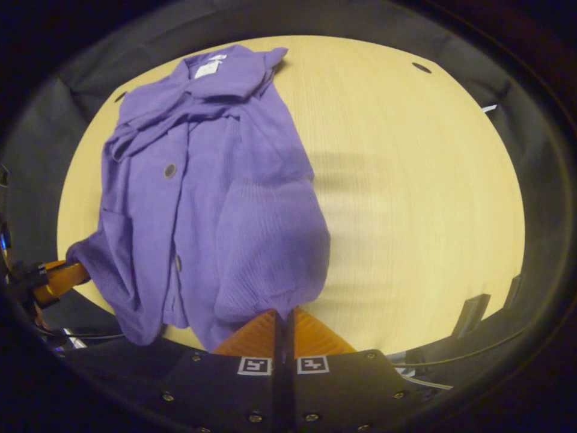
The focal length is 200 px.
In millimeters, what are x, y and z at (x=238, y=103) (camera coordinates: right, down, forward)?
(-59, -159, 194)

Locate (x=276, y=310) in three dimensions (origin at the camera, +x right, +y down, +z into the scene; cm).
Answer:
(-0.9, 8.3, 13.5)

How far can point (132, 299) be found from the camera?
0.519 feet

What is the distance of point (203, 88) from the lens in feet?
0.583

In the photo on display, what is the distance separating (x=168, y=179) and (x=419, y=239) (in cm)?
29.6

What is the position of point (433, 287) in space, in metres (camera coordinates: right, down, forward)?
(0.171, 0.092, 0.163)

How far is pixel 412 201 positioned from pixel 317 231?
12.1cm

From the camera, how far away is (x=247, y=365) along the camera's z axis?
0.059 metres

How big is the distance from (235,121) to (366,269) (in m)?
0.238

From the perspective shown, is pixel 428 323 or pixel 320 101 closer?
pixel 428 323

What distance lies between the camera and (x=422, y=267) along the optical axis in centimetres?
17.0

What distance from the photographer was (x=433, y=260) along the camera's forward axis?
17.1cm

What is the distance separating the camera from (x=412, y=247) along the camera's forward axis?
0.177 m

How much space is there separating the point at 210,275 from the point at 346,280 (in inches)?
5.27

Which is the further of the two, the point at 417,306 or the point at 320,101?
the point at 320,101

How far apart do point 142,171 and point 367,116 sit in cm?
31.2

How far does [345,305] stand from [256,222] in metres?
0.129

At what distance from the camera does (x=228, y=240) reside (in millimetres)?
158

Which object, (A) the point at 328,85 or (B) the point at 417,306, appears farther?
(A) the point at 328,85

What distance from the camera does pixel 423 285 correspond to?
0.543 feet

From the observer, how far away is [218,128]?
0.665 ft
